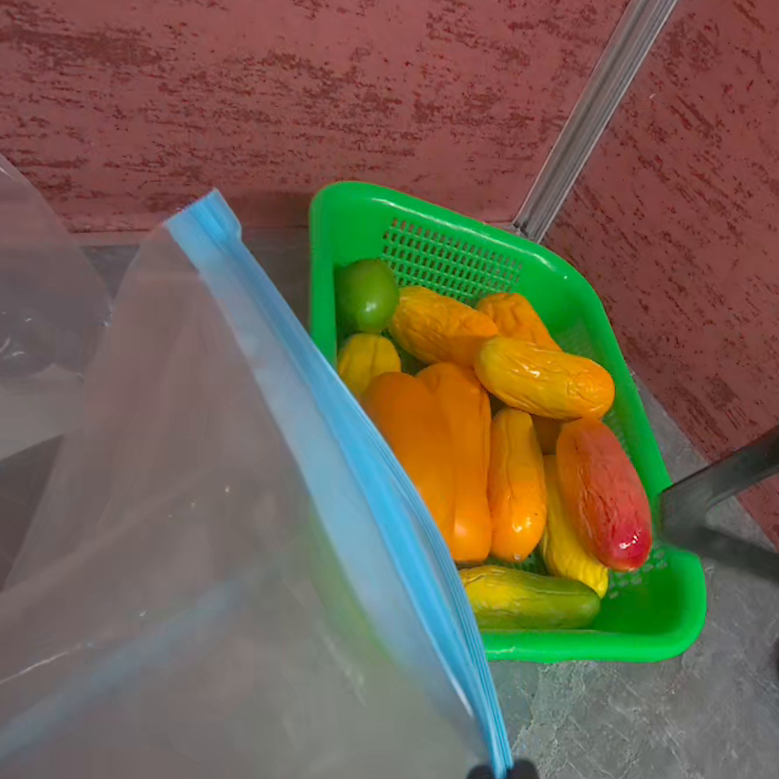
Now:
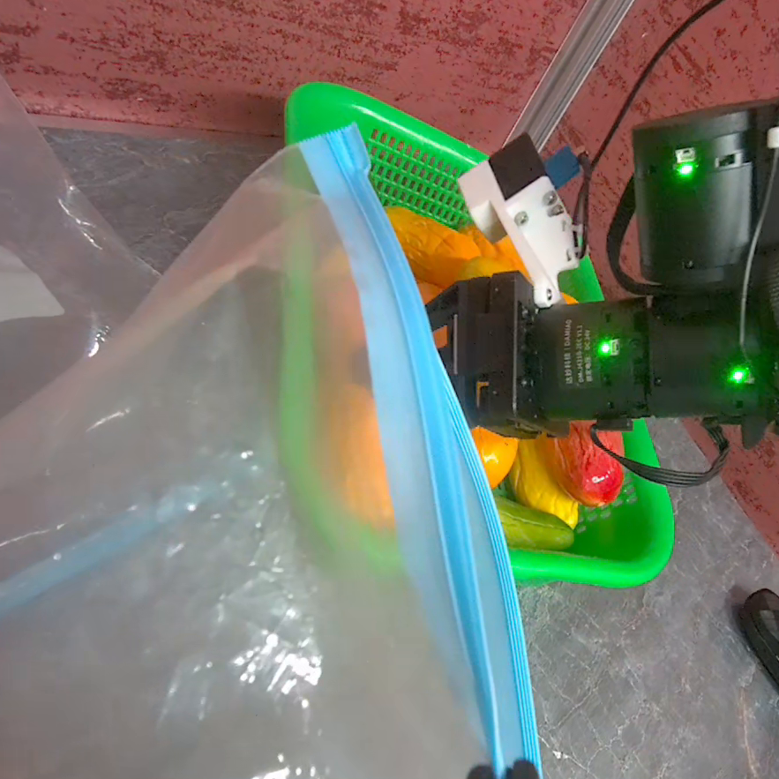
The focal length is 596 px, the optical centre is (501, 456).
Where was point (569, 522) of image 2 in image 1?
[598, 589]
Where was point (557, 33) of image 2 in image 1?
[566, 102]
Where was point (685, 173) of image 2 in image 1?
moved
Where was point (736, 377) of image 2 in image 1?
moved
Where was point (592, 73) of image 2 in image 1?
[604, 135]
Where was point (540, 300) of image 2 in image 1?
moved
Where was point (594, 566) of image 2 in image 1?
[621, 643]
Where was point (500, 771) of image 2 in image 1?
on the gripper
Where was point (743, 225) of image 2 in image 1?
moved
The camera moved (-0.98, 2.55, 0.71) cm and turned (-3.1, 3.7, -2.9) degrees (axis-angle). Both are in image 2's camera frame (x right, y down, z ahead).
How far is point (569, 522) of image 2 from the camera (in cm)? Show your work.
In image 1: (598, 589)
Lens distortion: small, but non-square pixels can throw off triangulation
Estimated depth: about 42.8 cm
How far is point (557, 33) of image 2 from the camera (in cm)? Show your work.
In image 1: (566, 102)
Lens distortion: small, but non-square pixels can throw off triangulation
Estimated depth: about 68.0 cm
